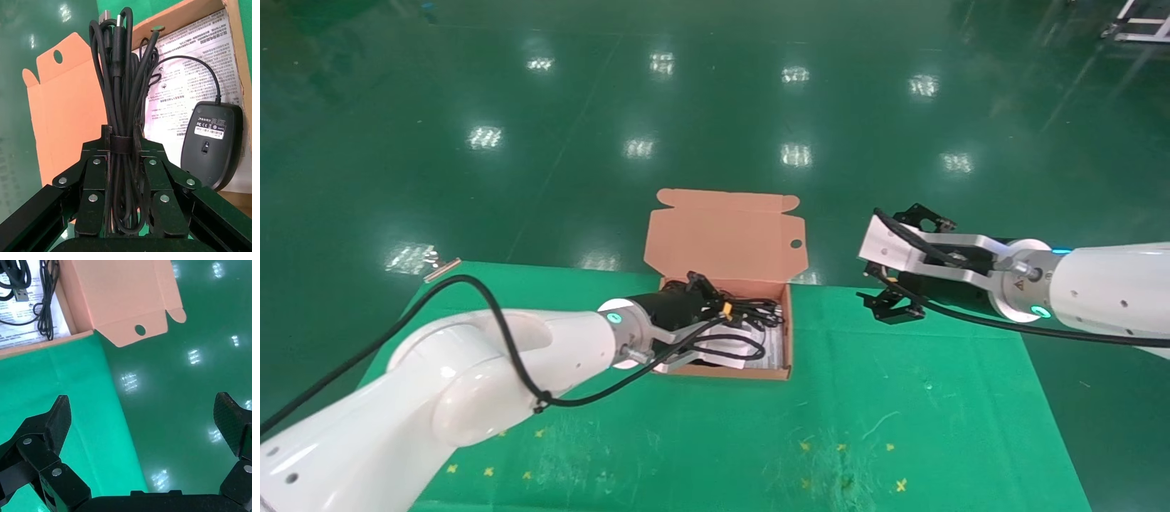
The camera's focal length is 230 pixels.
The distance between the lens and the mouse @ (211, 142) is 27 cm.
Seen from the camera, of the spot at (124, 166) and the spot at (190, 39) the further one is the spot at (190, 39).
The spot at (205, 113) is at a depth of 27 cm.
Weighing the spot at (66, 136) against the spot at (97, 86) for camera distance, the nearer is the spot at (97, 86).
The camera is separated from the spot at (22, 223) by 8 cm.
The estimated depth of the spot at (248, 72) from the camera is 25 cm.
As the crow flies, the mouse @ (211, 142) to the spot at (124, 166) is 15 cm.
